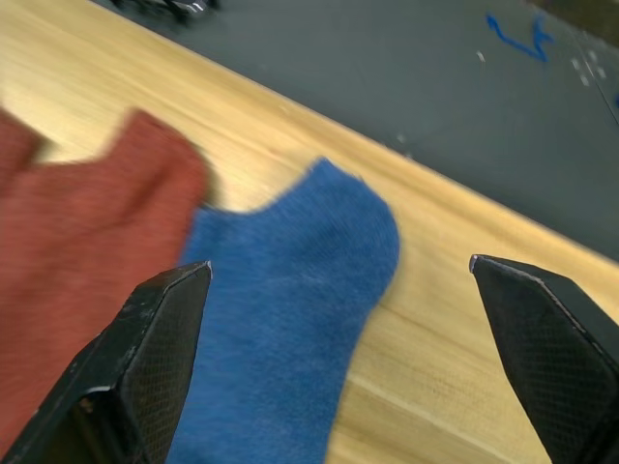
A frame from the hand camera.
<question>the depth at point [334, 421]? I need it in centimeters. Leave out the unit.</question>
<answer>17.1</answer>
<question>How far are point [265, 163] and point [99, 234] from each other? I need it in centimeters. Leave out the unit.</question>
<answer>8.5</answer>
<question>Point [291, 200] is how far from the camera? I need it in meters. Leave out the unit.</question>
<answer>0.183</answer>
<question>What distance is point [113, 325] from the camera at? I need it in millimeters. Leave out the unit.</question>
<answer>68</answer>
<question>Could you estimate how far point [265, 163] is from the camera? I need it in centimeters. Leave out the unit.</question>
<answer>18.9</answer>
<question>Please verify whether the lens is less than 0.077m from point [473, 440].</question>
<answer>no</answer>
